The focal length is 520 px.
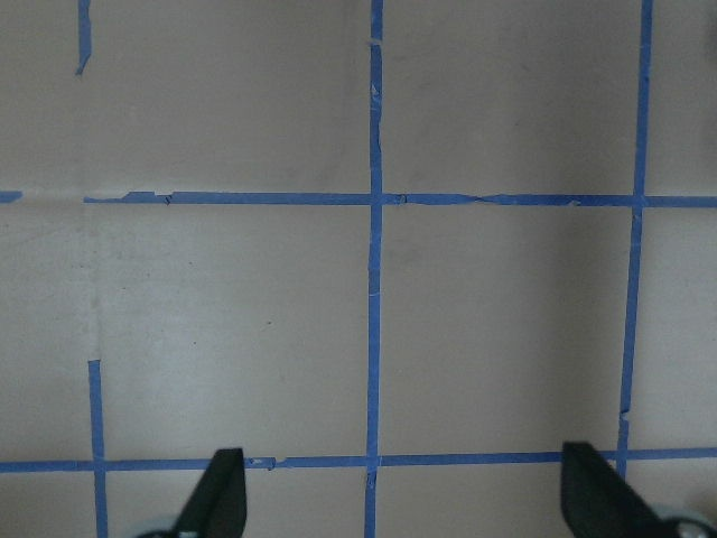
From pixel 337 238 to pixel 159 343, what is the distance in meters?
0.183

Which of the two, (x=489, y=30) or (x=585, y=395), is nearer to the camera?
(x=489, y=30)

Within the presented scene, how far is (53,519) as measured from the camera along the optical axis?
47.1 centimetres

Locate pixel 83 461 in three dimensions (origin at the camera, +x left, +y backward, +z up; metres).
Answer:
(0.250, -0.467, -0.173)

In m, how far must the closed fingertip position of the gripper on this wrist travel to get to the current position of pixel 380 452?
0.340

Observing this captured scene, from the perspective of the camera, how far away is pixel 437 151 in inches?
18.02

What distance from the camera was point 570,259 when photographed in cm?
47.3

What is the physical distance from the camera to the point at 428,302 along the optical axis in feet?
1.543

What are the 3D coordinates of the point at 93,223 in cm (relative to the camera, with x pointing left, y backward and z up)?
(23.0, -44.8, 3.9)

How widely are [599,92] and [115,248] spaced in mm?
446

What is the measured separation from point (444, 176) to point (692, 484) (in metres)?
0.384

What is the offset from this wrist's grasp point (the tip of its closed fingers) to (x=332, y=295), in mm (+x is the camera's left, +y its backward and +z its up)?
(37, -305, 34)

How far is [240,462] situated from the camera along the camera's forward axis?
14.0cm

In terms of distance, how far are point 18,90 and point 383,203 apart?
1.056 ft

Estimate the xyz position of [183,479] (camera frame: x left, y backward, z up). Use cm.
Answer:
(16.2, -47.4, -19.1)

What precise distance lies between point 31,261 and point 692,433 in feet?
2.051

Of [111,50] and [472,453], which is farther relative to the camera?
[472,453]

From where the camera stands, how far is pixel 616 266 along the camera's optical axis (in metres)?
0.476

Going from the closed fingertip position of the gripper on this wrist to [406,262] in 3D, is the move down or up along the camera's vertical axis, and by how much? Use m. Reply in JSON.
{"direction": "up", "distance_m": 0.063}

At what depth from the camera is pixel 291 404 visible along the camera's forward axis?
0.473 metres

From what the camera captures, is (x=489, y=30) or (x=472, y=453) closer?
(x=489, y=30)

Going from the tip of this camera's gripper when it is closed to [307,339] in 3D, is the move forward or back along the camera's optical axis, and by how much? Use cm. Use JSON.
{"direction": "forward", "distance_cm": 30.8}

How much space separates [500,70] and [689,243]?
0.775 feet

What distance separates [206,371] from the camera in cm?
46.6

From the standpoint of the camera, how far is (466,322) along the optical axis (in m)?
0.474
